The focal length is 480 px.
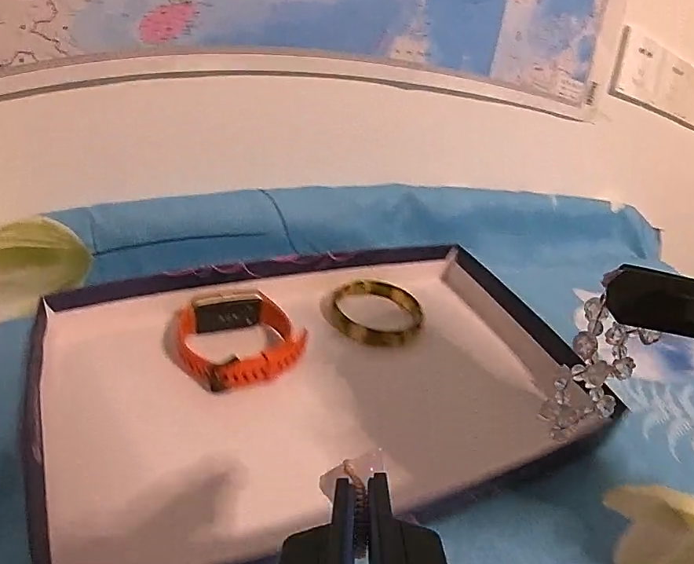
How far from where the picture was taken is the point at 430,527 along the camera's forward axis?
7.59 inches

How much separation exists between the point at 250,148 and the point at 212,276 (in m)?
0.117

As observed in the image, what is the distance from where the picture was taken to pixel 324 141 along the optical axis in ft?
1.239

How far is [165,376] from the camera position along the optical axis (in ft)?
0.799

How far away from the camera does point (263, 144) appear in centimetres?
35.8

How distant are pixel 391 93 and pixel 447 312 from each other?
0.186 metres

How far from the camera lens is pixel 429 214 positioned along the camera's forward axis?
42.8cm

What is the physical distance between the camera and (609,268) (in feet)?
1.575

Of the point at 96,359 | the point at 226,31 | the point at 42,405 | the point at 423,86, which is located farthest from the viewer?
the point at 423,86

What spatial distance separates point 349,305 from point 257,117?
15.8cm

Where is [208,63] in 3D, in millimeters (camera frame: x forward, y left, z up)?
(307, 96, 157)

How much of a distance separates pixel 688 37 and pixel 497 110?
350 millimetres

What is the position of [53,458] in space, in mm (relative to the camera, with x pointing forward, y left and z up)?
(187, 140, -77)

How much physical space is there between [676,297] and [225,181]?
0.314 m

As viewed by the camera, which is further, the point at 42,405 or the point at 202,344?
the point at 202,344

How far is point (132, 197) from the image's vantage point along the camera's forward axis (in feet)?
1.088

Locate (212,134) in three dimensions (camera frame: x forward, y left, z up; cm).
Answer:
(33.7, 9.8, 11.1)

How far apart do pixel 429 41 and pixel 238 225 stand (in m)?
0.216

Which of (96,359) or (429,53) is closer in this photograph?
(96,359)

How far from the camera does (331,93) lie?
1.175 ft

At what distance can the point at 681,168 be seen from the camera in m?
0.597

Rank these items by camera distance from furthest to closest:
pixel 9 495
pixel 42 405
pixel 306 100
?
pixel 306 100 → pixel 42 405 → pixel 9 495
